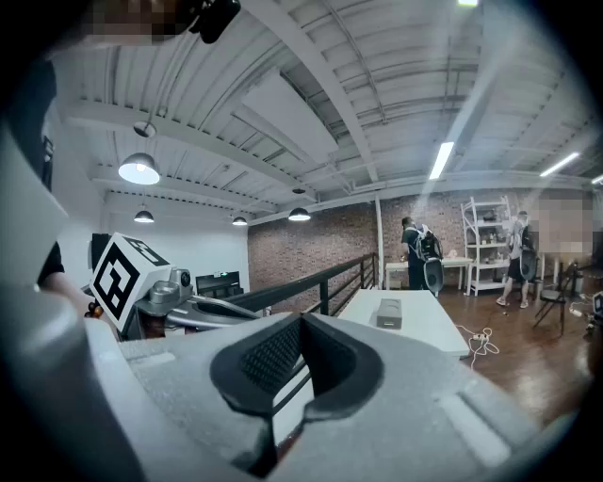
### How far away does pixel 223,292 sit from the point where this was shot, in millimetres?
That's 5304 millimetres.

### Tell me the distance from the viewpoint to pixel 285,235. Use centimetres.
Estimated at 517.0 centimetres.

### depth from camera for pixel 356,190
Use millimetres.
I'd say 3473 millimetres.

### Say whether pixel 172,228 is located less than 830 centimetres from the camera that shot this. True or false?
True.

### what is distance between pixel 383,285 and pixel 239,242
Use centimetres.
560.6 centimetres or so.

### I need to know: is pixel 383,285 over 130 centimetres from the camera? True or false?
True.

